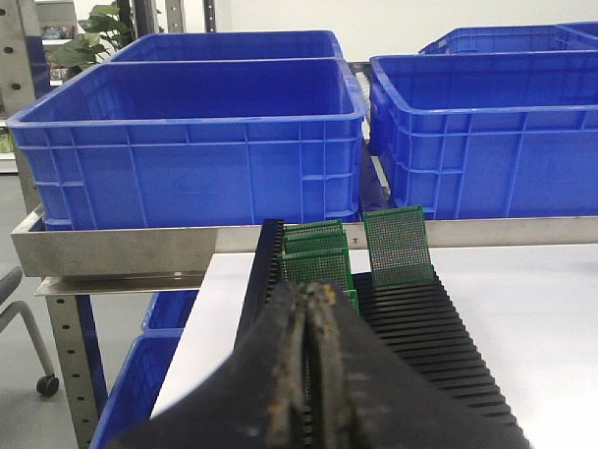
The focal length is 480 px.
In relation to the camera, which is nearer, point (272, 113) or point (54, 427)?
point (272, 113)

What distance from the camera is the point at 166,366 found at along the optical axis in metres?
1.062

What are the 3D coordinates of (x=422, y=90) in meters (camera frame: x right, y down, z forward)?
(0.220, -0.238, 0.847)

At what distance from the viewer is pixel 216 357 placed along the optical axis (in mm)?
443

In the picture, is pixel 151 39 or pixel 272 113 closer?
pixel 272 113

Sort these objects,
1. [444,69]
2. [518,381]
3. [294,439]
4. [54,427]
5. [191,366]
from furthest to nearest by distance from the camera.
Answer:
1. [54,427]
2. [444,69]
3. [191,366]
4. [518,381]
5. [294,439]

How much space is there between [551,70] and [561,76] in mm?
22

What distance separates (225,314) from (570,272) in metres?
0.390

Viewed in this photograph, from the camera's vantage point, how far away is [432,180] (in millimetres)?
607

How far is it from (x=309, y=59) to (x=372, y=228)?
447mm

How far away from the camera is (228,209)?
62.7 cm

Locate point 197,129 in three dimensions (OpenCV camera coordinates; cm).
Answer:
(-11.9, -11.3, 56.6)

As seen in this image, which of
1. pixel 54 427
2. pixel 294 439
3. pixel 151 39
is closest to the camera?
pixel 294 439

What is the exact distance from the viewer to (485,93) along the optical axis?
2.788ft

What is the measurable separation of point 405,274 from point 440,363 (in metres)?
0.126

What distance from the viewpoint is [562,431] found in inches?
13.62

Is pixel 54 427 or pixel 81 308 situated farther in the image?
pixel 54 427

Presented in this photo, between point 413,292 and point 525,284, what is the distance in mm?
151

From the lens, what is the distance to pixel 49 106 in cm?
64.9

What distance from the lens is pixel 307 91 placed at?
2.788ft

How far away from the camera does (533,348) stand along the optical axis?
43.1 cm

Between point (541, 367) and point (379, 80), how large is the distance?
1.459ft

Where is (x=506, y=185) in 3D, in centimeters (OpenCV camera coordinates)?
(26.3, -5.0, 60.9)
